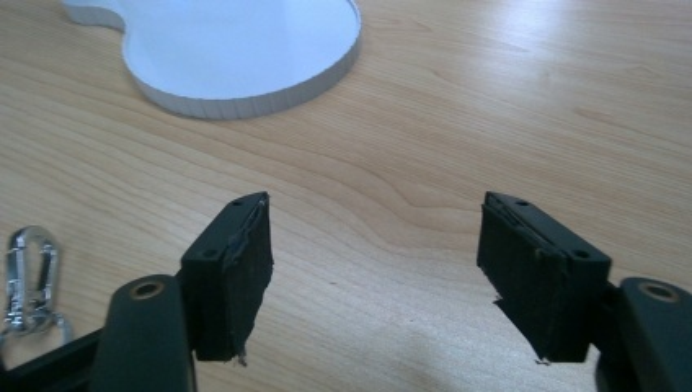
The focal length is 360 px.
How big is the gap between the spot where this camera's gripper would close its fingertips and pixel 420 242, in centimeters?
6.5

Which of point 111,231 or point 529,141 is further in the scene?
point 529,141

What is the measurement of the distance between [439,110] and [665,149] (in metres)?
0.127

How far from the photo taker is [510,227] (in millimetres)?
83

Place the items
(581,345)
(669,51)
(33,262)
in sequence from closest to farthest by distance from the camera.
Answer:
(581,345), (33,262), (669,51)

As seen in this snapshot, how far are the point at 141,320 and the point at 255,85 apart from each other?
18.2cm

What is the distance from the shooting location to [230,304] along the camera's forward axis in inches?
2.75

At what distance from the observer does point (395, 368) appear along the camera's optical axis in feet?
0.455

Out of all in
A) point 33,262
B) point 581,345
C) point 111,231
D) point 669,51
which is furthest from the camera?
point 669,51

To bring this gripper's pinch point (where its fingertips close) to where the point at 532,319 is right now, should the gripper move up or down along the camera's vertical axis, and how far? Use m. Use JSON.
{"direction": "down", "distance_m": 0.020}

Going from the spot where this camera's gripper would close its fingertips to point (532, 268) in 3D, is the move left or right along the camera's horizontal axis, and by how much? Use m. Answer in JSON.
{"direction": "right", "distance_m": 0.031}

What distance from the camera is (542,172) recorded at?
19.2 cm

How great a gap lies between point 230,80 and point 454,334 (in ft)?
0.616

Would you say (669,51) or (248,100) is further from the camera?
(669,51)

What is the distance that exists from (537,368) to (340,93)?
18.1 centimetres

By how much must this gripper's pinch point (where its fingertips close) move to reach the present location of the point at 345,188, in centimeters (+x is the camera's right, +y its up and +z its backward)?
(-0.9, 1.0, -7.6)

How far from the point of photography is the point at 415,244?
0.169m

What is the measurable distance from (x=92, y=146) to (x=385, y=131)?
17.5cm

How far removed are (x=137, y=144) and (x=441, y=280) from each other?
0.186 metres

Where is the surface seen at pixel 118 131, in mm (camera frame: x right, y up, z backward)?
(-139, 39, -216)

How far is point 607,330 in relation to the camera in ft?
0.212

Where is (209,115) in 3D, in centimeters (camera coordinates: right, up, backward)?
(-8.3, 4.9, -21.7)

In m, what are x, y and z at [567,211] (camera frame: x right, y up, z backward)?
(0.112, -0.008, -0.178)

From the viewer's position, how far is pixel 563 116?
21.5 cm

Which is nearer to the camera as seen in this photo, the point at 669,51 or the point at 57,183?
the point at 57,183

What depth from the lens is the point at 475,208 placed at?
0.180 m

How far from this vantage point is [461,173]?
0.631 feet
